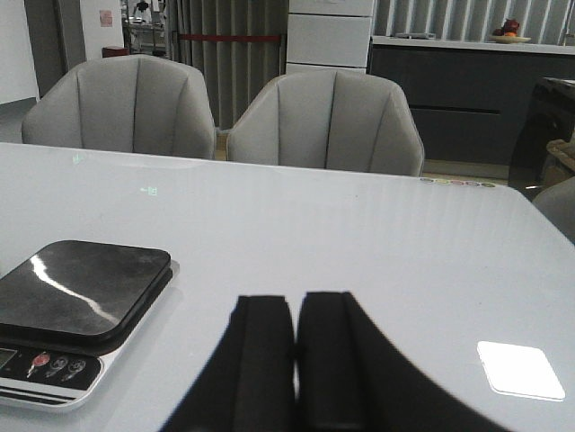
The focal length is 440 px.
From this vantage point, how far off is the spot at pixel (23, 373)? 32.3 cm
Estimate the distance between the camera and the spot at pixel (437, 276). 51.8 cm
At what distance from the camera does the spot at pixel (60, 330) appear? 34.9 cm
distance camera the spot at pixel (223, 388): 8.5 cm
